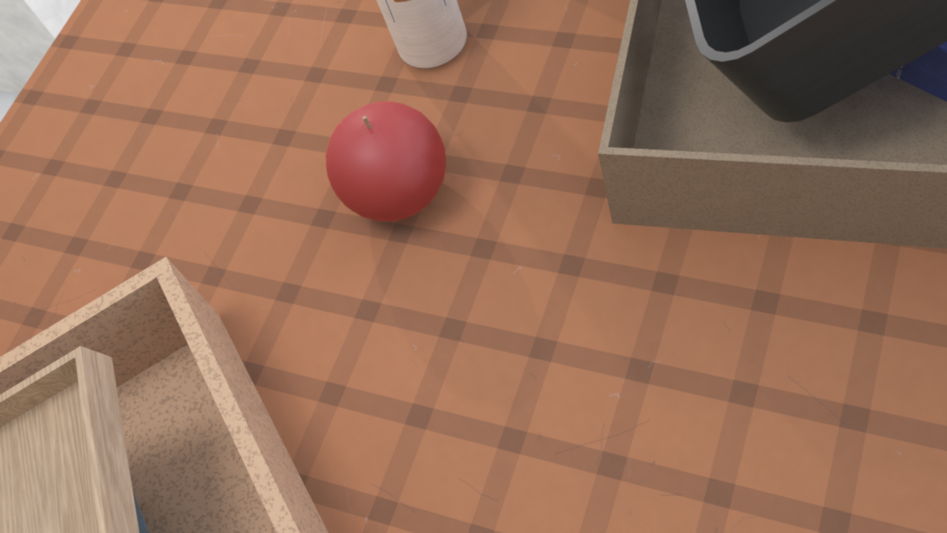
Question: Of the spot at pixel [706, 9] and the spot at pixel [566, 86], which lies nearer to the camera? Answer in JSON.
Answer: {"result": "spot at pixel [706, 9]"}

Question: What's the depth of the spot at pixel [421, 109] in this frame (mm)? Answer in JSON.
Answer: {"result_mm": 748}

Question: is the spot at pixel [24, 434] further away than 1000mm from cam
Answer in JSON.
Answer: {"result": false}

